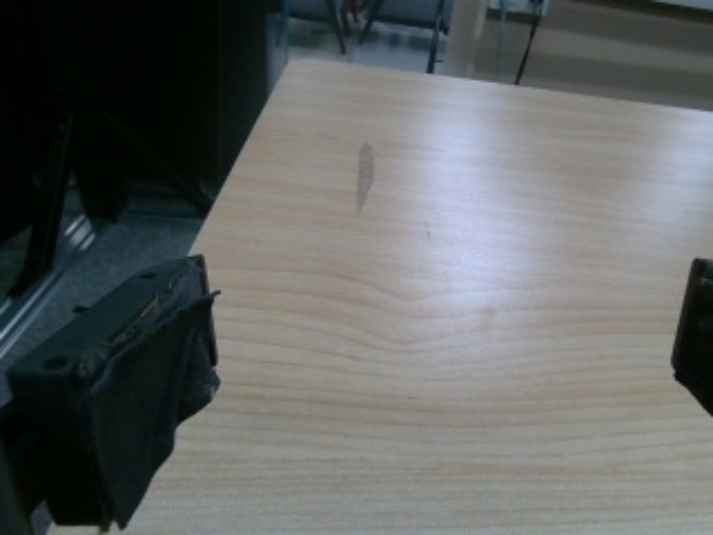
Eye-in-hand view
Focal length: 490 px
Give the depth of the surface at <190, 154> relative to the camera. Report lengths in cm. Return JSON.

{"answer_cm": 134.4}

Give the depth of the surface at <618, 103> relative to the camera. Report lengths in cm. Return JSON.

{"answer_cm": 47.5}

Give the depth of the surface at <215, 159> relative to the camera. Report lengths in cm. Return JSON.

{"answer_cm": 135.5}

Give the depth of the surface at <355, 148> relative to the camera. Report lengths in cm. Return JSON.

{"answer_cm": 31.1}

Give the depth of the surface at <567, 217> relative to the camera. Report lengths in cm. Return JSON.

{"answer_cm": 26.5}

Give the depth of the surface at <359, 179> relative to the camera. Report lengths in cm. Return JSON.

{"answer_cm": 27.8}

